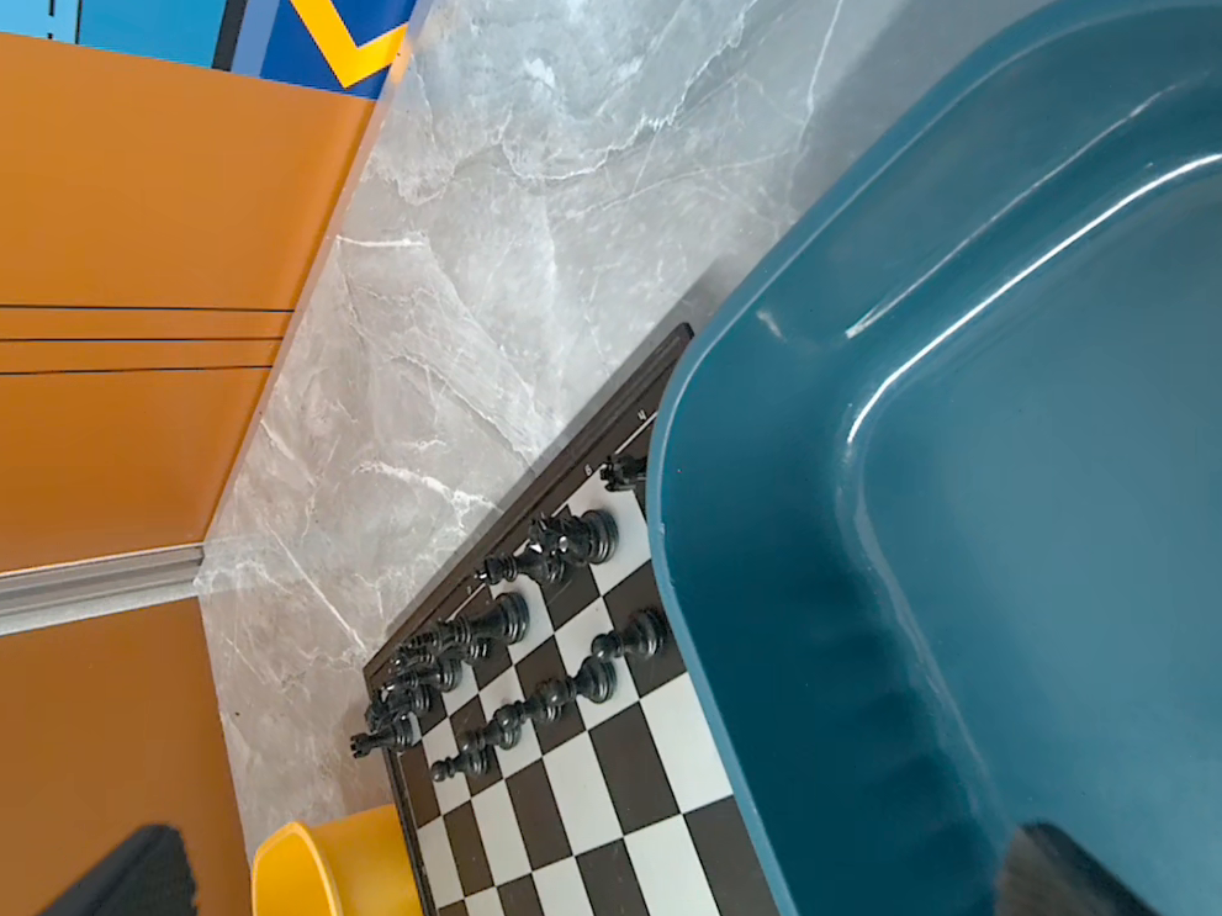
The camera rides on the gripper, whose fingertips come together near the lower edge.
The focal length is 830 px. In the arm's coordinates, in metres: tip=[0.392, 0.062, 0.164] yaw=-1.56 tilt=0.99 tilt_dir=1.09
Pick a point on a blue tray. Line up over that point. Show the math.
Blue tray: at (781, 639)
Spot straight below the gripper: (1108, 614)
Offset right in the picture ≈ -0.060 m
Offset up in the picture ≈ -0.014 m
Picture right, in the arm's axes = (cos(yaw), sin(yaw)) = (cos(-1.56), sin(-1.56)) = (0.011, -1.000)
Picture up, in the arm's axes = (-sin(yaw), cos(yaw)) = (1.000, 0.011)
Move = offset right × picture right + offset up × picture up = -0.060 × (0.011, -1.000) + (-0.014) × (1.000, 0.011) = (-0.015, 0.060) m
Target = tip + move = (0.392, 0.062) + (-0.015, 0.060) = (0.377, 0.122) m
Distance to move = √((-0.015)² + 0.060²) = 0.062 m
Lined up before the move (within 0.02 m)? 0.062 ≥ 0.02, so no
